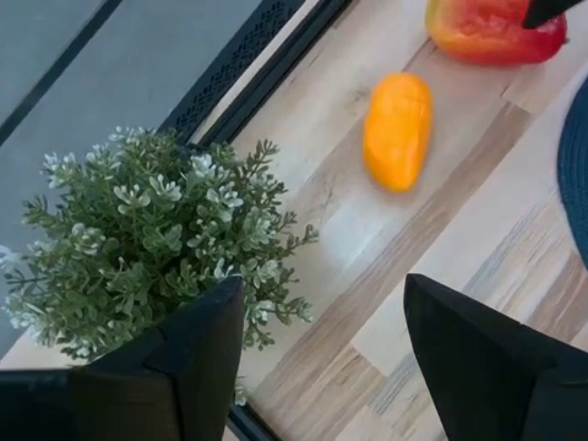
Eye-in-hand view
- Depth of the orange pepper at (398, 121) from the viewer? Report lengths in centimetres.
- 34.3 centimetres.
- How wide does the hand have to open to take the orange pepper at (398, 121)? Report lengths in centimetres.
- 5.5 centimetres.
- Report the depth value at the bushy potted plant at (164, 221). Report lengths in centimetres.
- 21.3 centimetres.
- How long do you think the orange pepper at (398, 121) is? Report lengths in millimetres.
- 109 millimetres.
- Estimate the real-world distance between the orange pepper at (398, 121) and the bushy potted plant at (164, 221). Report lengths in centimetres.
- 22.5 centimetres.
